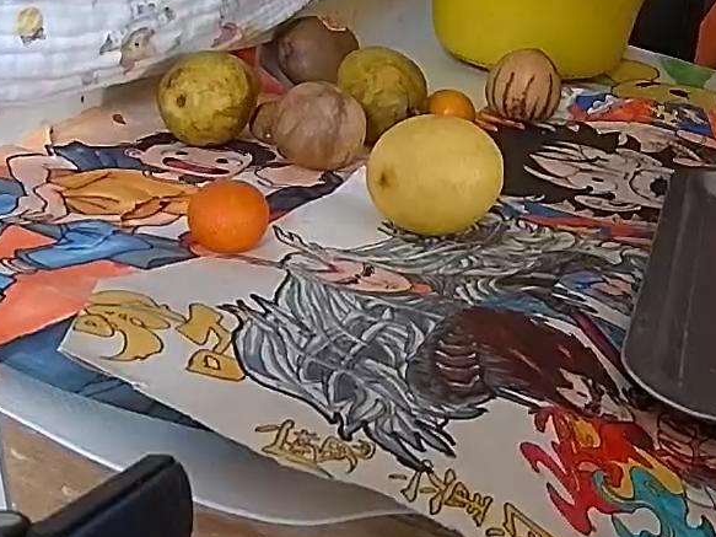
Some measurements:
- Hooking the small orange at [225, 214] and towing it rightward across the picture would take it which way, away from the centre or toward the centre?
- toward the centre
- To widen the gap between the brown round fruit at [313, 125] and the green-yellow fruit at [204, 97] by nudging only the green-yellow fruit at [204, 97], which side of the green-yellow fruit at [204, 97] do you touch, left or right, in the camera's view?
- right
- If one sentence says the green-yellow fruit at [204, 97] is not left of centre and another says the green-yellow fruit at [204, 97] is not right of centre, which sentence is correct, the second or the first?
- the second
